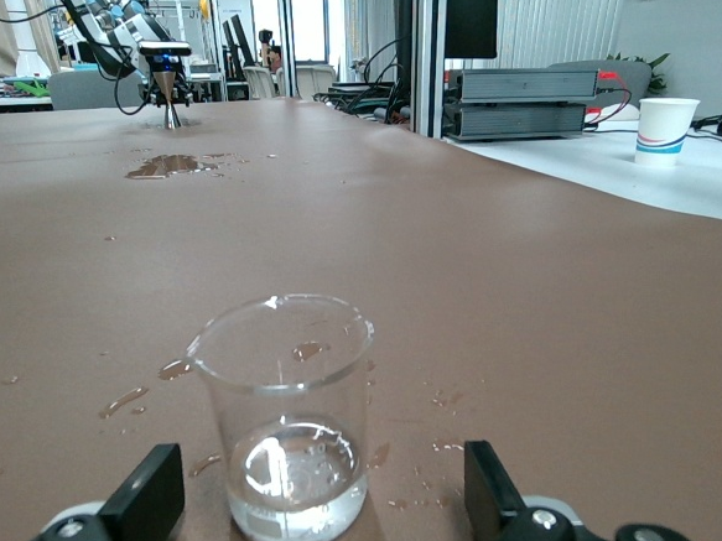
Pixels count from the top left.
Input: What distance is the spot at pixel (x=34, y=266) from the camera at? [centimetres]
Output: Roughly 34.4 cm.
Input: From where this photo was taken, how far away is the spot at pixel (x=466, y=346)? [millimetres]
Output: Somewhere near 241 mm.
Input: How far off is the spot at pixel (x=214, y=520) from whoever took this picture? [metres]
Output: Roughly 0.151 m.
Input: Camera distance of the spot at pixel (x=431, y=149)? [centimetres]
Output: It's roughly 72.6 cm from the lens.
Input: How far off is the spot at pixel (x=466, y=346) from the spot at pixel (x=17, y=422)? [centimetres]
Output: Straight line: 20.1 cm.
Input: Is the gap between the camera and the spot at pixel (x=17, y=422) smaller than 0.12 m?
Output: no
